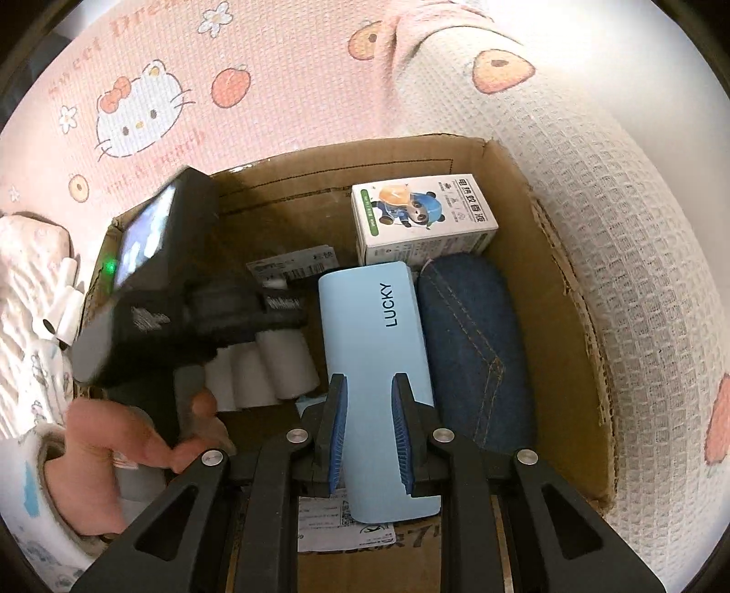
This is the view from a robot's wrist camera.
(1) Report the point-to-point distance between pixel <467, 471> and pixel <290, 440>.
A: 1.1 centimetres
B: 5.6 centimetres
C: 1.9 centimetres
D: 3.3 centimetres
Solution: B
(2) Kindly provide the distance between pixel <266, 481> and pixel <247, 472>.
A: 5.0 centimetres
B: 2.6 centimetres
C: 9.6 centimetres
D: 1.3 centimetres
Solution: D
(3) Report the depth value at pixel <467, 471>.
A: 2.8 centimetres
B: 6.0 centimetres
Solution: B
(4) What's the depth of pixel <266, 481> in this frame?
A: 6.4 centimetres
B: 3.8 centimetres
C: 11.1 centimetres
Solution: A
